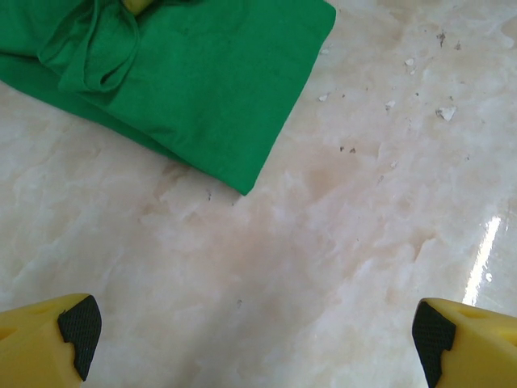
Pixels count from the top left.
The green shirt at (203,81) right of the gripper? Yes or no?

no

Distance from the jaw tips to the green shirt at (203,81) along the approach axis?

18.3 centimetres

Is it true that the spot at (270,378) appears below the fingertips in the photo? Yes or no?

yes

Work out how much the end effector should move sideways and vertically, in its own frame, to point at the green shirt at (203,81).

left 4.0 centimetres, then up 4.5 centimetres

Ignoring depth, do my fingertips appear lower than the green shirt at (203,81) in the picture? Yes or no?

yes

